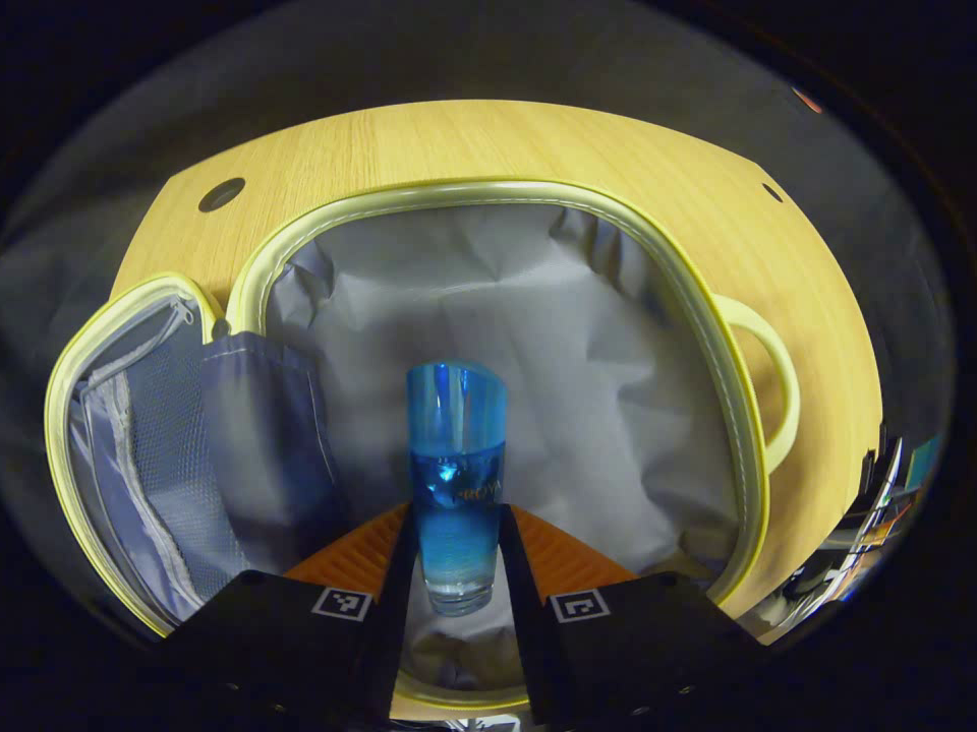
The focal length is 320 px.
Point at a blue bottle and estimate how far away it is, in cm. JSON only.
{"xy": [455, 387], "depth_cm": 10.8}
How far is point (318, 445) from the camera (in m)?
0.144
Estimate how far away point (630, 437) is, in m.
0.180
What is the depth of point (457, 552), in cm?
11.7
